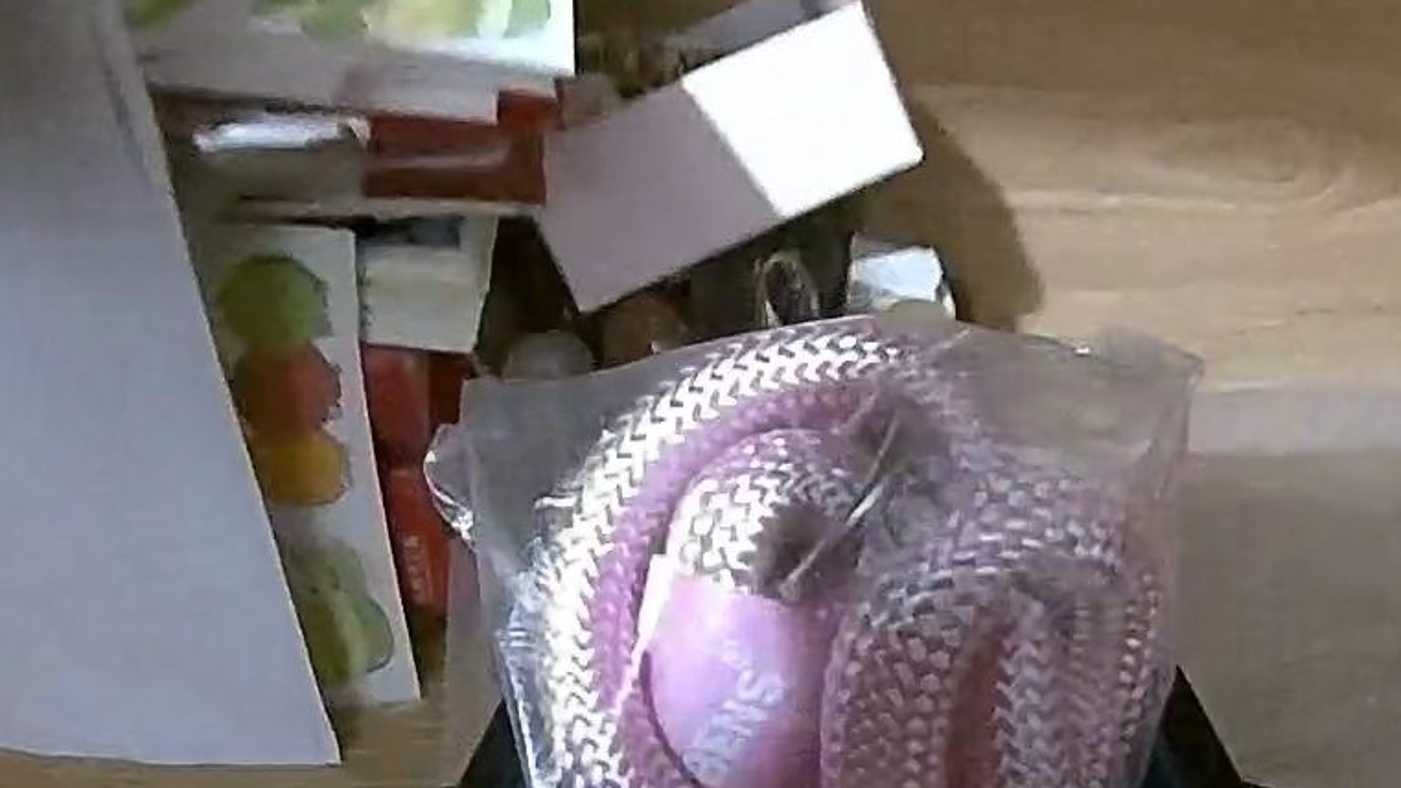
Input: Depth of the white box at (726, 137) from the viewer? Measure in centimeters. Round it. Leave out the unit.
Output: 20
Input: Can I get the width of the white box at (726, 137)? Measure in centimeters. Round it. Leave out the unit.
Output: 3
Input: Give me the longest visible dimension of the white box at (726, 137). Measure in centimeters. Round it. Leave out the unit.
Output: 7
